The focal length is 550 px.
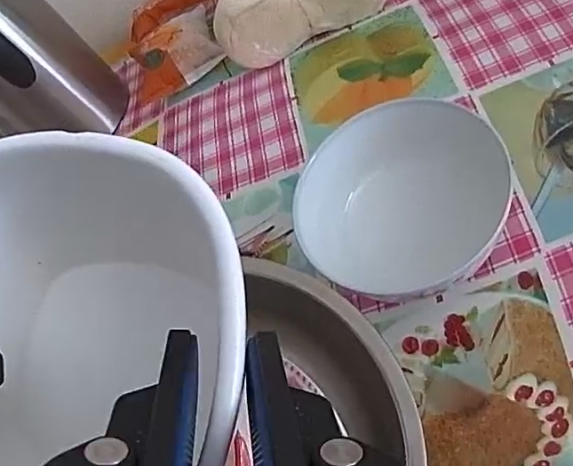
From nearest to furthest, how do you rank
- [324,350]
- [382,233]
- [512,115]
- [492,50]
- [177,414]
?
[177,414] → [324,350] → [382,233] → [512,115] → [492,50]

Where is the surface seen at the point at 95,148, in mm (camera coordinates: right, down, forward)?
(-46, -20, 126)

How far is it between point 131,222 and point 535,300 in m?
0.210

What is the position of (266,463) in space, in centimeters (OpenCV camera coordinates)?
(-0.2, 3.7, 8.3)

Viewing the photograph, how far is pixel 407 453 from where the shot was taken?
20.0cm

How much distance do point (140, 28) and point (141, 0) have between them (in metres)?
0.108

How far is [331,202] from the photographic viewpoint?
0.301m

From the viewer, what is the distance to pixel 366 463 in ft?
0.260

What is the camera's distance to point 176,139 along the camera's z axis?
0.453 metres

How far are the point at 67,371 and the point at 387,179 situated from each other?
205mm

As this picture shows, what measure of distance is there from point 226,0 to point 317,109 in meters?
0.116

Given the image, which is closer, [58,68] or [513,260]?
[513,260]

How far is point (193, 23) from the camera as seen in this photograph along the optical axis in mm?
480

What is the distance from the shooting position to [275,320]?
27.4cm

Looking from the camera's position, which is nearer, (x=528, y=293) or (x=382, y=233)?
(x=528, y=293)

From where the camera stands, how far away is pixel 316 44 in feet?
1.423

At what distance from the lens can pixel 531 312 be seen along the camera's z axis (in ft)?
0.848

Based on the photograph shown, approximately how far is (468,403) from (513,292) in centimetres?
6.2

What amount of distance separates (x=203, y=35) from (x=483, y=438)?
396mm

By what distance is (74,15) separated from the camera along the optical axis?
59.3 centimetres

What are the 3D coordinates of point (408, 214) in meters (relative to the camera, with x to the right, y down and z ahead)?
(0.066, -0.009, 0.291)

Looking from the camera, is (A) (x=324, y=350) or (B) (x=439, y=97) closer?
(A) (x=324, y=350)

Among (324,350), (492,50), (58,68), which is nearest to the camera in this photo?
(324,350)
